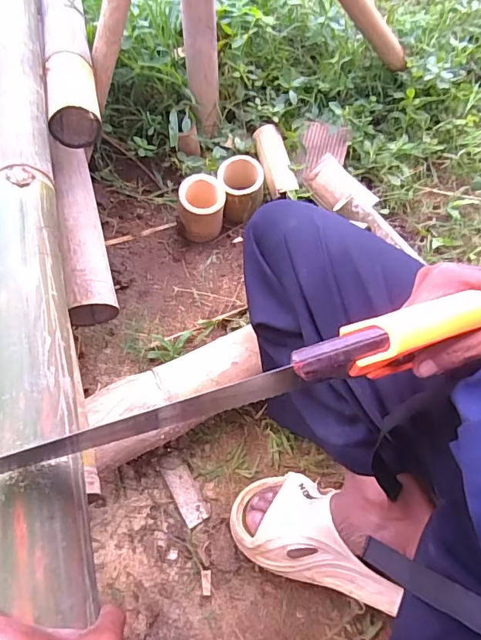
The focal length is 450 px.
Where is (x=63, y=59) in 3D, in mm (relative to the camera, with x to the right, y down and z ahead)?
(-248, -364, 592)

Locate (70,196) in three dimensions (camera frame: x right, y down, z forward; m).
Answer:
(-0.242, -0.177, 0.624)

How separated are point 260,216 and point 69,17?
0.45 meters

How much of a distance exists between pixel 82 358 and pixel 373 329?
52.8 centimetres

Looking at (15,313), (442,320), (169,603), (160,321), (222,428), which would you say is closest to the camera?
(442,320)

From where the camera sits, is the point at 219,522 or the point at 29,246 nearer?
the point at 29,246

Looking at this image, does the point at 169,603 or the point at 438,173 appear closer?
the point at 169,603

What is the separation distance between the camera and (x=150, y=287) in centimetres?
77.8

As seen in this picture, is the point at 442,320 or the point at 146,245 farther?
the point at 146,245

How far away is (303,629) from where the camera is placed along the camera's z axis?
0.60 metres

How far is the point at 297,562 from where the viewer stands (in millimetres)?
572

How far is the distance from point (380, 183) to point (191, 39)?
0.42m

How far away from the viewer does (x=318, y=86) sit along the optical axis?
34.50 inches

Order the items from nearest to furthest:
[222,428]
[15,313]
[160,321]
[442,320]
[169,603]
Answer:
[442,320] → [15,313] → [169,603] → [222,428] → [160,321]

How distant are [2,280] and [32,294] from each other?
0.110 ft

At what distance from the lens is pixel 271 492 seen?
0.63 m

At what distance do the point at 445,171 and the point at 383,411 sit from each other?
614 mm

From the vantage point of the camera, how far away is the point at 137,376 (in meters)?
0.59

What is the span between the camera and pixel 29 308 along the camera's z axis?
419mm

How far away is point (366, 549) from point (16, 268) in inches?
18.38

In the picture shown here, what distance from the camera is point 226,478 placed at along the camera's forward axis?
659 millimetres

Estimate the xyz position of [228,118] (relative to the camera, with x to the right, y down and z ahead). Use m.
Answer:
(-0.024, -0.393, 0.843)

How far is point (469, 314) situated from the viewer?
320 mm
